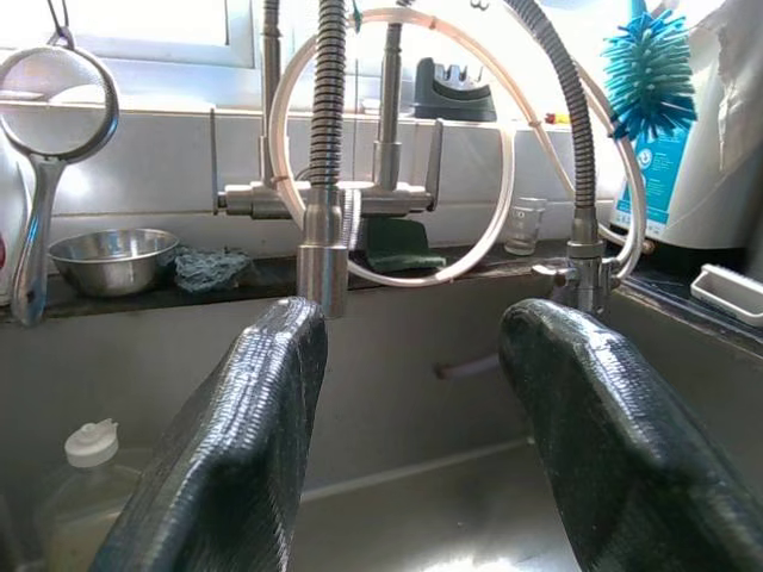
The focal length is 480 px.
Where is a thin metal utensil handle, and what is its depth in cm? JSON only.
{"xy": [30, 279], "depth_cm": 31.4}
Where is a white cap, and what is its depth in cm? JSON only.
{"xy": [91, 446], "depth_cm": 29.3}
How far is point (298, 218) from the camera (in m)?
0.361
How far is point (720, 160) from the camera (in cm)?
41.1
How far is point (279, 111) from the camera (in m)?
0.349
